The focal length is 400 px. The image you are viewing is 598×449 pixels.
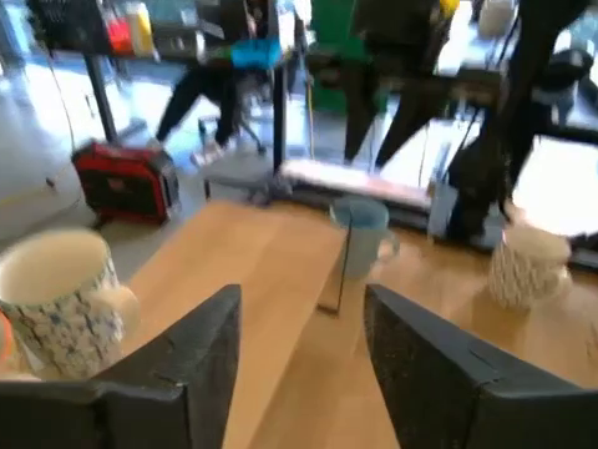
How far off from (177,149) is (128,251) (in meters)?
1.14

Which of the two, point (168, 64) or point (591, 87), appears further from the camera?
point (168, 64)

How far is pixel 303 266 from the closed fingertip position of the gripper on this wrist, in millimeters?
347

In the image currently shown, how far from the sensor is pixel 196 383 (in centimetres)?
6.0

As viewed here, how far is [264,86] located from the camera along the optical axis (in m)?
2.62

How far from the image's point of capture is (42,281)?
10.73 inches

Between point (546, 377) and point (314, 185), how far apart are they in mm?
813

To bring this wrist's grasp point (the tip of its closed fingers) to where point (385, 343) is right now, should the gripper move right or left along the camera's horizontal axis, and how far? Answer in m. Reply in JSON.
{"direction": "right", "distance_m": 0.019}

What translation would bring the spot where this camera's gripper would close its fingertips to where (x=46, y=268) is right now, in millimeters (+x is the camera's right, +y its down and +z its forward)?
(-188, 13, 173)

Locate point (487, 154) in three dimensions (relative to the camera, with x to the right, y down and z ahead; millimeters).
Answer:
(287, -108, 645)

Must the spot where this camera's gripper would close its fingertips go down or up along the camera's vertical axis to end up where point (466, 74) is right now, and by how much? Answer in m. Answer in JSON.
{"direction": "up", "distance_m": 0.145}

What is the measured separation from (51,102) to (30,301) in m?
4.40

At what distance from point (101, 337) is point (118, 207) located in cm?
209.5

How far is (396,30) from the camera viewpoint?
32.8 cm

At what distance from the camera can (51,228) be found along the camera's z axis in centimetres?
218.4

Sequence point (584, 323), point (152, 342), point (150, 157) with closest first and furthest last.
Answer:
point (152, 342)
point (584, 323)
point (150, 157)

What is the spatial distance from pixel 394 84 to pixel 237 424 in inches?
12.78

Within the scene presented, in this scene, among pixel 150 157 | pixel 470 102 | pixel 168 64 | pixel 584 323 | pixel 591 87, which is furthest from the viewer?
pixel 168 64

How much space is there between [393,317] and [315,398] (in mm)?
440

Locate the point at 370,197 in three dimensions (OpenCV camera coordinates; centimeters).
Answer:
(14.2, -5.4, 83.0)

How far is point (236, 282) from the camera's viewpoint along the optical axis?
43.0 centimetres

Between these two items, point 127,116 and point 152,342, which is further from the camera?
point 127,116

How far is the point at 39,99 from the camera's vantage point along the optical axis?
3891 millimetres

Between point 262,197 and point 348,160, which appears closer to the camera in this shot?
point 348,160

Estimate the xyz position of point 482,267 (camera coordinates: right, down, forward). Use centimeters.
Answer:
(30.3, 7.2, 69.7)

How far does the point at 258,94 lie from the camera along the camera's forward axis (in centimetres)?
271.9

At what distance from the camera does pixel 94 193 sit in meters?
2.18
